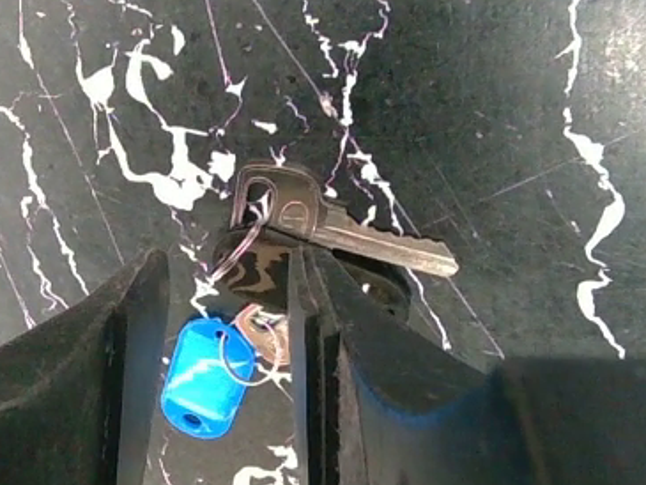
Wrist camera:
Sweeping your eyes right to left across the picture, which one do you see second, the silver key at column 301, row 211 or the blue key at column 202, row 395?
The blue key.

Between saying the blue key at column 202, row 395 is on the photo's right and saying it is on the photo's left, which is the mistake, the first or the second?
The first.

